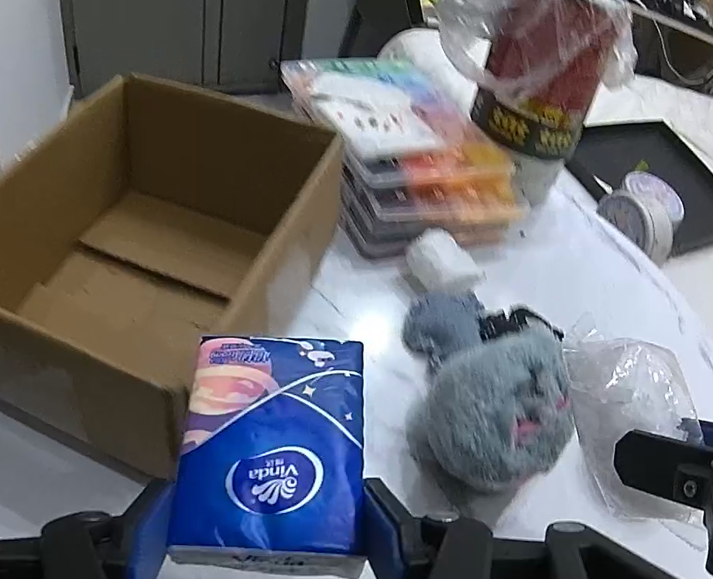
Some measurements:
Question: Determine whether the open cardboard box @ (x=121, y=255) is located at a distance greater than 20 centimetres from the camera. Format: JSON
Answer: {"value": true}

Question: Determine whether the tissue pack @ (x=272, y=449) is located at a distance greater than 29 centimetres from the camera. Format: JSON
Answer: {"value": false}

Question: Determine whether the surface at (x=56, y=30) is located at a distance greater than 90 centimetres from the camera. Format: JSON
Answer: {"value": true}

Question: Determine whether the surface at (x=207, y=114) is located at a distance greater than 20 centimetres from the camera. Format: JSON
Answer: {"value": true}

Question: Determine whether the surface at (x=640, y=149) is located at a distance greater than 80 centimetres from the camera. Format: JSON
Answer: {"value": true}

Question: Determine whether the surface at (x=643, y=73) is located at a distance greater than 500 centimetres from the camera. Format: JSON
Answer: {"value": false}

